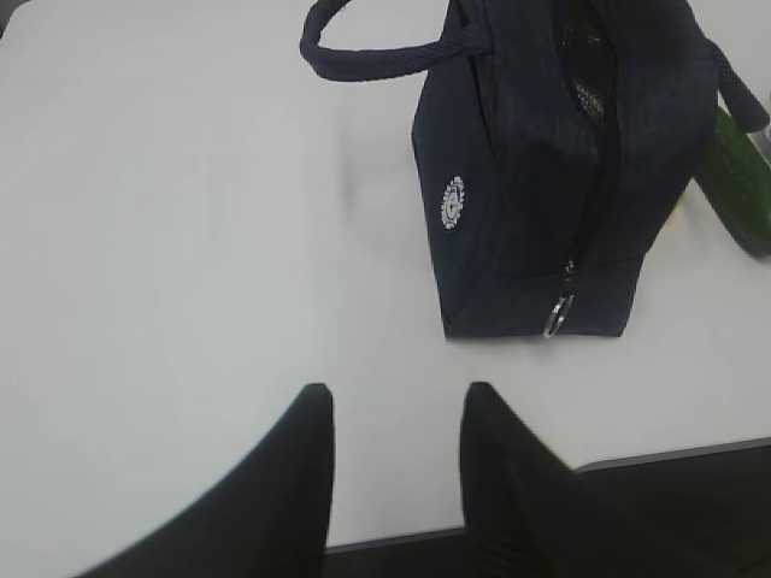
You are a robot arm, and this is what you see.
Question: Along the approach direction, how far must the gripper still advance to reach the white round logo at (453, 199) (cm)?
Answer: The white round logo at (453, 199): 28.1 cm.

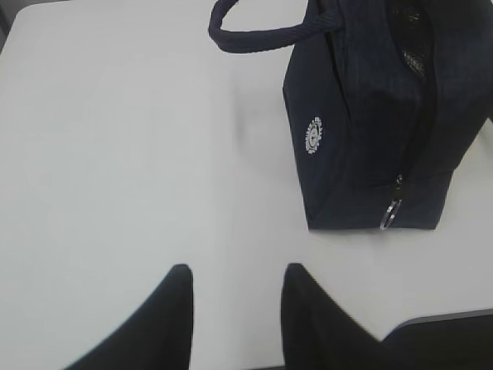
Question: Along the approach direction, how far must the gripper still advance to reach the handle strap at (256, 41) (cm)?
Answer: The handle strap at (256, 41): 23.9 cm.

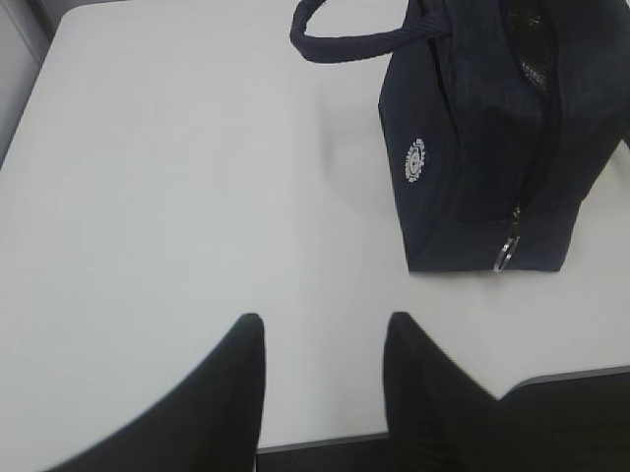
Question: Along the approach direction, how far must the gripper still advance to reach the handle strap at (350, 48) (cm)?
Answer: The handle strap at (350, 48): 23.8 cm.

